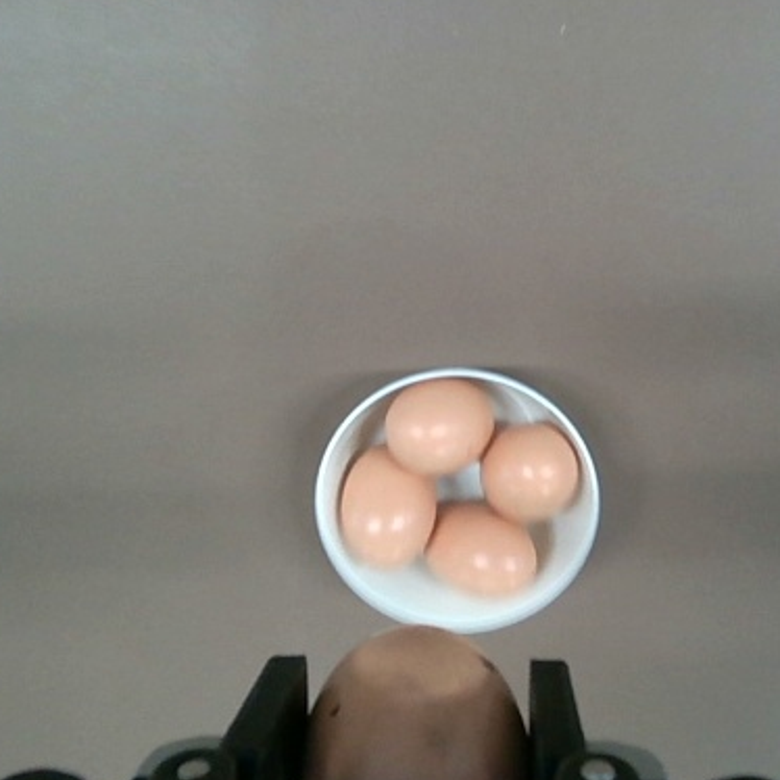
Q1. For a 2 cm opening, is the brown egg at (x=388, y=501) narrow enough? True or false?
A1. false

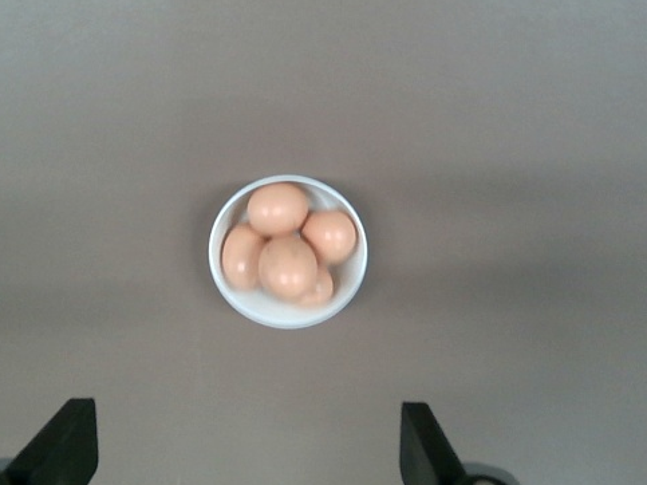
Q2. For a 19 cm opening, is the bowl narrow enough? True or false?
A2. true

